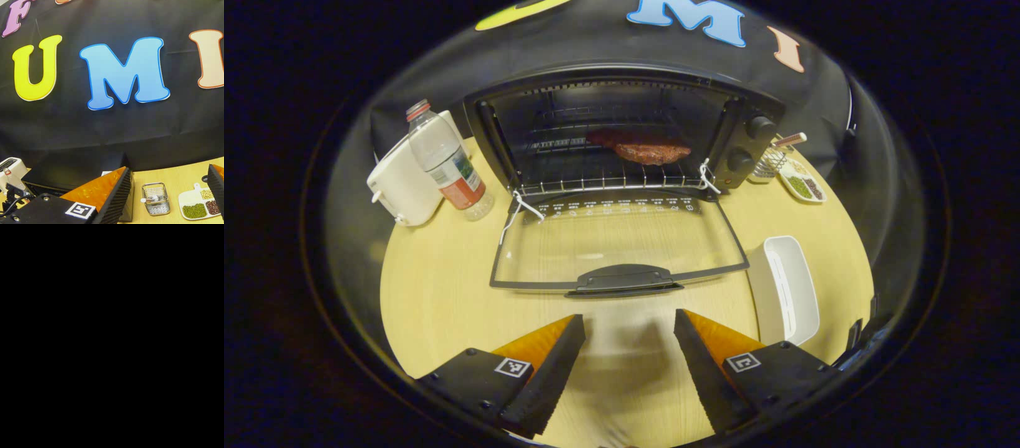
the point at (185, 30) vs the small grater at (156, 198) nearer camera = The small grater at (156, 198).
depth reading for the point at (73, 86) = 646 millimetres.
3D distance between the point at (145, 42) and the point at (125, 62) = 120 millimetres.
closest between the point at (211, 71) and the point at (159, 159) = The point at (211, 71).
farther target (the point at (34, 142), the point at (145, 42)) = The point at (34, 142).
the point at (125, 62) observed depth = 591 millimetres.
